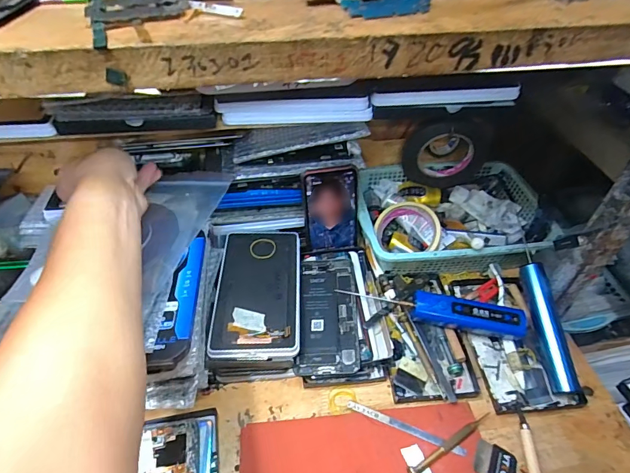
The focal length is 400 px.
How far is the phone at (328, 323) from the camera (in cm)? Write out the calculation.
Edges: (331, 258), (327, 375)
Physical size parallel to the image plane: about 14.8 cm
Size in pixels = sqrt((331 - 327)^2 + (375 - 258)^2) = 117 px
Depth = focal length * physical size / size in pixels = 400 * 14.8 / 117 = 50.6 cm
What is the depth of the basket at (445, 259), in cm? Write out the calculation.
Edges: (358, 219), (535, 214)
Physical size parallel to the image plane: about 26.6 cm
Size in pixels = sqrt((535 - 358)^2 + (219 - 214)^2) = 177 px
Depth = focal length * physical size / size in pixels = 400 * 26.6 / 177 = 60.1 cm
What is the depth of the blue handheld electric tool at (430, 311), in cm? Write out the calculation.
Edges: (334, 291), (527, 326)
Physical size parallel to the image plane: about 24.6 cm
Size in pixels = sqrt((527 - 334)^2 + (326 - 291)^2) = 196 px
Depth = focal length * physical size / size in pixels = 400 * 24.6 / 196 = 50.2 cm
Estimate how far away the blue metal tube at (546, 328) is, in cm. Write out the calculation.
Edges: (528, 264), (567, 393)
Physical size parallel to the image plane: about 16.5 cm
Size in pixels = sqrt((567 - 528)^2 + (393 - 264)^2) = 135 px
Depth = focal length * physical size / size in pixels = 400 * 16.5 / 135 = 48.9 cm
